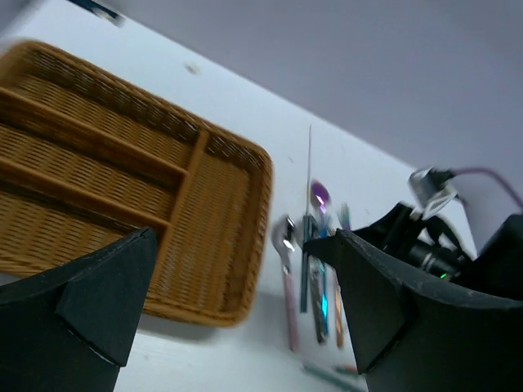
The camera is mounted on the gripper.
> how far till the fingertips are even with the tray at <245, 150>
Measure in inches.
12.4
